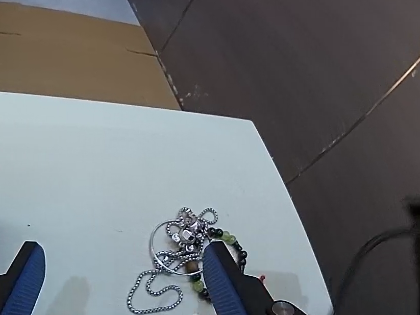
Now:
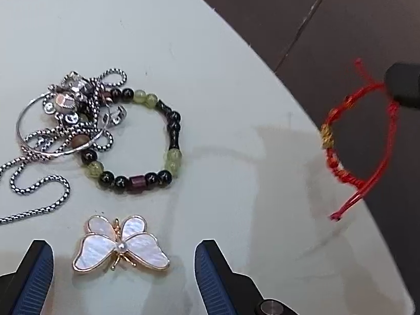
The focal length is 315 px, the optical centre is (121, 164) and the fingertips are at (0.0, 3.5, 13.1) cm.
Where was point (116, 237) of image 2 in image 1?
out of view
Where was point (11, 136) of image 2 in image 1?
[146, 250]
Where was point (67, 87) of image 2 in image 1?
[187, 223]
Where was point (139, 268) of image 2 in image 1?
out of view
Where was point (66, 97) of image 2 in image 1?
[187, 231]
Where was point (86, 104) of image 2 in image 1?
[199, 240]
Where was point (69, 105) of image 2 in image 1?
[190, 240]
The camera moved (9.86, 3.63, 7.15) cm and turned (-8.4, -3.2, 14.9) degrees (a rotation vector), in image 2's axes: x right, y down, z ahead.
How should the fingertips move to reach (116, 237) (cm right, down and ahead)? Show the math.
Match in image 1: out of view, so can't triangulate
Depth by eye ≈ 13.6 cm
Right of the camera = (x - centre x) * depth / focal length = (116 - 121) * 13.6 / 315 = -0.2 cm
Down from the camera = (y - centre y) * depth / focal length = (237 - 164) * 13.6 / 315 = 3.2 cm
From the fingertips = (right, down, depth) - fingertips = (-0.2, 3.2, 13.6) - (0.0, 3.5, 13.1) = (-0.2, -0.3, 0.5) cm
Between the fingers? maybe
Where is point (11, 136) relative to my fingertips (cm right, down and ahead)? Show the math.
Match in image 1: (146, 250)
Lens distortion: small
Without the rotation = (146, 250) rotated by (8.4, 3.2, -14.9) degrees = (178, 192)
Parallax in x = 178 - 11 = 167 px
Pixels from centre = 178 - 121 = 57 px
Depth = (focal length * move right - pixels from centre * move ahead) / parallax = (315 * 9.86 - 57 * 7.15) / 167 = (3105.9 - 407.55) / 167 = 2698.35 / 167 = 16.2 cm
Right of the camera ≈ -5.9 cm
Down from the camera ≈ -1.6 cm
From the fingertips = (right, down, depth) - fingertips = (-5.9, -1.6, 16.2) - (0.0, 3.5, 13.1) = (-5.9, -5.1, 3.1) cm
Between the fingers? no
